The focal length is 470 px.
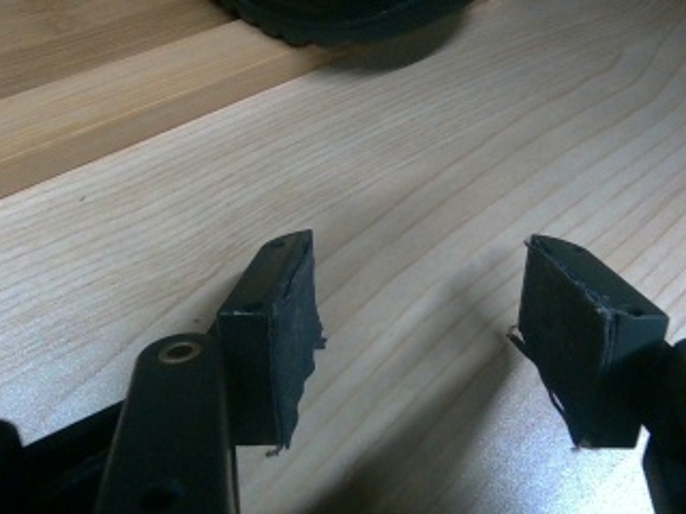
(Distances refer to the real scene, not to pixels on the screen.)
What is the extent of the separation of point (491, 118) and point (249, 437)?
0.119 m

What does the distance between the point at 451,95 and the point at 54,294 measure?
12.4cm

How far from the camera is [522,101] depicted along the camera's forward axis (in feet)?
0.491

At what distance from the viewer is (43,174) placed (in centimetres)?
12.2

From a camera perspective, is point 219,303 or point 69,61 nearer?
point 219,303

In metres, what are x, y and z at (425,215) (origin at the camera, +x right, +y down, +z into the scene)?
(0.023, -0.011, 0.126)

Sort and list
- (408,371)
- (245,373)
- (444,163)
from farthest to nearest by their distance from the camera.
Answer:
(444,163) → (408,371) → (245,373)

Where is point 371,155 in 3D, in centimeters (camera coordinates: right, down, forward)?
(0.9, -3.0, 13.5)

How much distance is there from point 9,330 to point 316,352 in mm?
66

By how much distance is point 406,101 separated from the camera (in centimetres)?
14.6

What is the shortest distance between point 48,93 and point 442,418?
12.6 centimetres

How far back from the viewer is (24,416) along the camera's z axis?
0.321ft

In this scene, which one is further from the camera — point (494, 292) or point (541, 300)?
point (494, 292)

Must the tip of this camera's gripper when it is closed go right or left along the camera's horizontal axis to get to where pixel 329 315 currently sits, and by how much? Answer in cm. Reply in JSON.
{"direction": "left", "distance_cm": 2.1}

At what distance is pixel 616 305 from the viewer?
66mm

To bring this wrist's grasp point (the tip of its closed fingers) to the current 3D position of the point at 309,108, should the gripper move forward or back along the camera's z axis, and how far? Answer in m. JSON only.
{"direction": "forward", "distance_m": 0.030}

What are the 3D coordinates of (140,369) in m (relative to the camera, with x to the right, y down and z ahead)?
(-0.027, 0.015, 0.064)

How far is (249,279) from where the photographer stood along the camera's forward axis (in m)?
0.078

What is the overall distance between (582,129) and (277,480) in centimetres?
13.5

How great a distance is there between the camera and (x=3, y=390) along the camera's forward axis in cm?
10.0

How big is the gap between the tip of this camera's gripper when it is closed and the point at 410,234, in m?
0.017

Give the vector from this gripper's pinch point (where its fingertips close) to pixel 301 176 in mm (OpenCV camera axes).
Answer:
(-29, -30, 18)

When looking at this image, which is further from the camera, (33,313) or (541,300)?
(33,313)

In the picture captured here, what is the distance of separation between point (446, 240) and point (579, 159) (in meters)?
0.055

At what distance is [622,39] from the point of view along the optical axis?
0.557 feet

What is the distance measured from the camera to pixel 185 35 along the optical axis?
145 mm

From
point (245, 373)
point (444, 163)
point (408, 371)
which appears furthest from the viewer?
point (444, 163)
